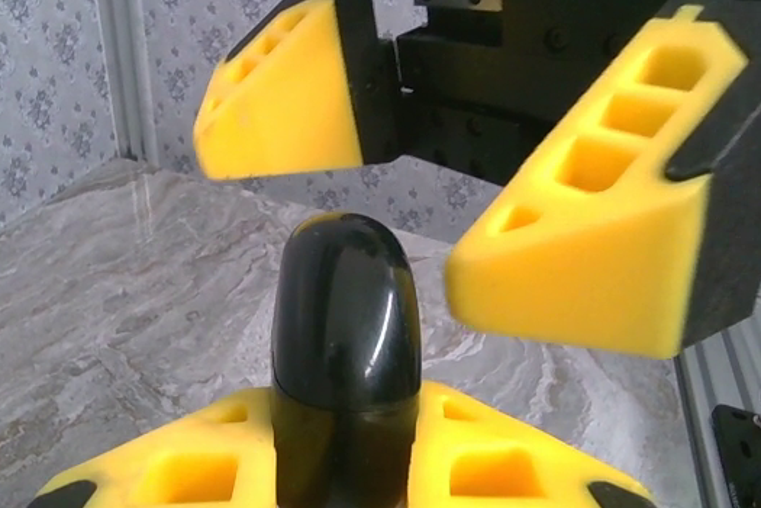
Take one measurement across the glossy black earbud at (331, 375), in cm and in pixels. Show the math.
Physical size ≈ 1.9 cm
Edges: (273, 375), (419, 375)
Size in pixels = 419 - 273 = 146 px
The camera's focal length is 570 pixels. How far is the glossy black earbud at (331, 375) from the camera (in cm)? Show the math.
Distance from the camera = focal length * physical size / size in pixels = 570 * 1.9 / 146 = 7.4 cm
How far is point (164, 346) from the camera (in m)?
0.51
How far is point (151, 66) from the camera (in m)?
0.79
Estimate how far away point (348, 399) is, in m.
0.07
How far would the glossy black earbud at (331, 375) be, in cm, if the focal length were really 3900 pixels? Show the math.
Distance from the camera = focal length * physical size / size in pixels = 3900 * 1.9 / 146 = 50.8 cm
